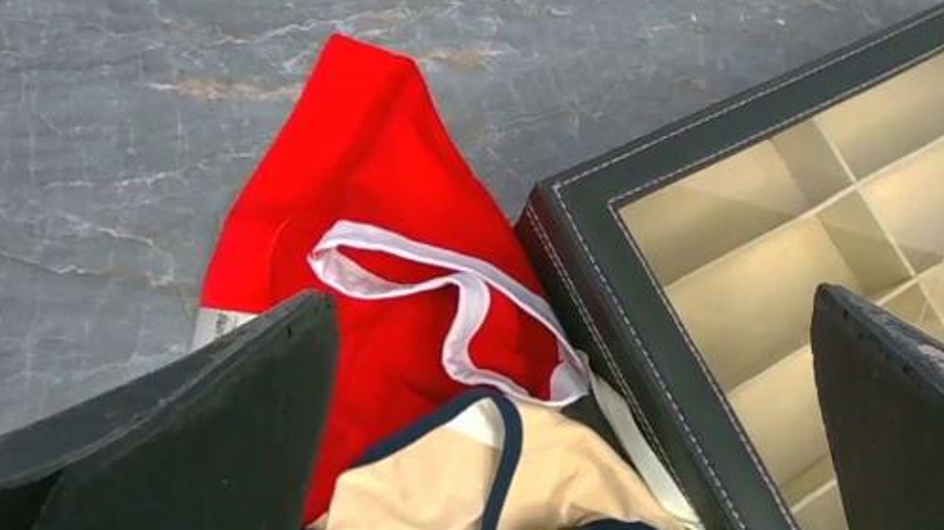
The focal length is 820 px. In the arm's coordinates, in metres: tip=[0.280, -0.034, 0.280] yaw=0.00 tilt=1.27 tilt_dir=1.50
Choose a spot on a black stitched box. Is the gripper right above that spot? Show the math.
Black stitched box: pixel (933, 175)
Where the gripper would land: (457, 436)
Gap right in the picture ≈ 0.285 m
Gap up in the picture ≈ 0.163 m
Picture right, in the arm's axes = (cos(yaw), sin(yaw)) = (cos(0.00), sin(0.00)) = (1.000, 0.000)
Picture up, in the arm's axes = (-sin(yaw), cos(yaw)) = (0.000, 1.000)
Move = gap right × picture right + gap up × picture up = 0.285 × (1.000, 0.000) + 0.163 × (0.000, 1.000) = (0.285, 0.163) m
New position = tip + move = (0.280, -0.034) + (0.285, 0.163) = (0.565, 0.129) m
Length of the move = √(0.285² + 0.163²) = 0.328 m
Lined up (within 0.02 m)? 0.328 ≥ 0.02, so no
